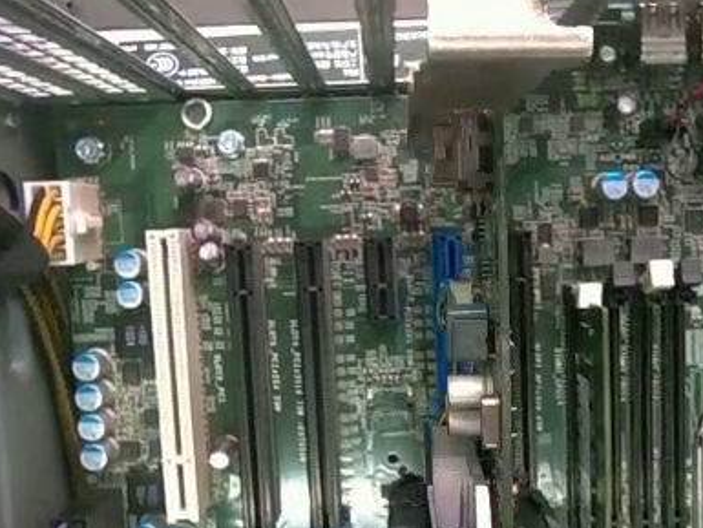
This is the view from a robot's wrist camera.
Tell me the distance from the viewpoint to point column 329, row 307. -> around 22.1 centimeters
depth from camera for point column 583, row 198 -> around 21.4 centimeters
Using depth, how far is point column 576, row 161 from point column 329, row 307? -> around 8.8 centimeters
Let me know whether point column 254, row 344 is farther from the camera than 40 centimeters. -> nope
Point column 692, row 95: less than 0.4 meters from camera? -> yep
